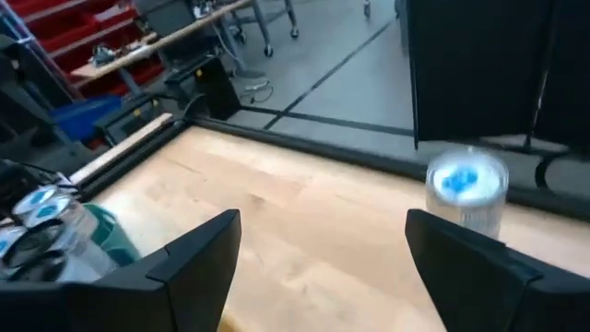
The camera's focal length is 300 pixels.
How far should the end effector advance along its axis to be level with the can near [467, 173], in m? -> approx. 0.106 m
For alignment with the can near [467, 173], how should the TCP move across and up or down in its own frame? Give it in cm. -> 11.5 cm to the right and 2.5 cm down
